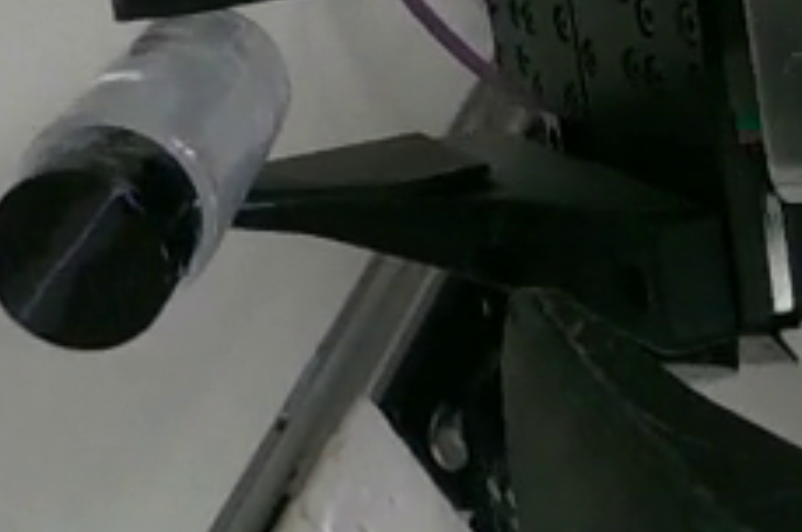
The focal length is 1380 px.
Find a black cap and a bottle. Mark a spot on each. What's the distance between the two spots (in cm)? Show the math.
Black cap: pixel (96, 236), depth ≈ 20.5 cm
Bottle: pixel (134, 180), depth ≈ 20.7 cm
Gap across the image ≈ 1.0 cm
Depth gap = 20.7 − 20.5 = 0.2 cm
Straight-line distance = √(gap across the image² + depth gap²) = √(1.0² + 0.2²) = 1.0 cm
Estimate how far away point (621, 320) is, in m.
0.220
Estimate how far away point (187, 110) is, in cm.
22.6
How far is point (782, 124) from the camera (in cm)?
17.0
